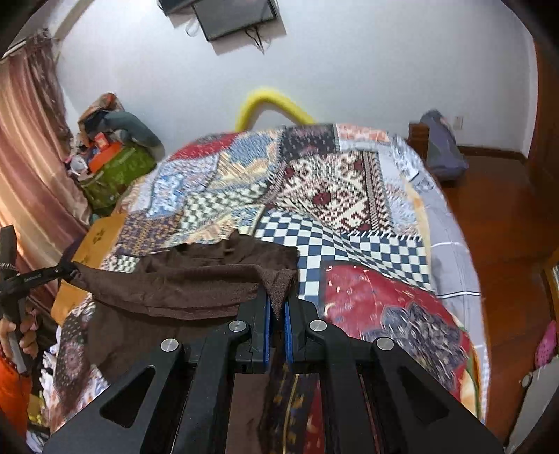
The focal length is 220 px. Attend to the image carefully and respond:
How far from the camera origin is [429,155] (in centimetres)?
84.5

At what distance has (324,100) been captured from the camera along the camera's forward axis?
3.460 ft

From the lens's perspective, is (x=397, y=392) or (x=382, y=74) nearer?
(x=397, y=392)

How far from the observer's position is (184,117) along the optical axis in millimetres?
1232

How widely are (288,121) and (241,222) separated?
43.49 inches

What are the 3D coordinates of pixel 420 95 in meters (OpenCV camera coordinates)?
(0.876, -0.812, 0.862)

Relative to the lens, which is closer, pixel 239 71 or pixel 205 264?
pixel 205 264

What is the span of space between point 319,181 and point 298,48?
967 mm

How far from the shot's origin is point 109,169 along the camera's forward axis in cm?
110.9

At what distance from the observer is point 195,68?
3.146ft

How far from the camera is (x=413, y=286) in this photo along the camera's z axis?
7.70 inches

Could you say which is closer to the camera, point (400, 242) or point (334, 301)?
point (334, 301)

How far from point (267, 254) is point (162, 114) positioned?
150.8cm

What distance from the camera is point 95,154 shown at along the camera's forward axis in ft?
3.482

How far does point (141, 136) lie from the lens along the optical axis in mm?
1241

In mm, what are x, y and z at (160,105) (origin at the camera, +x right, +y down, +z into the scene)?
(-780, -874, 1159)

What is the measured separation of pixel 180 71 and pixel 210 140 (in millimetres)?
854
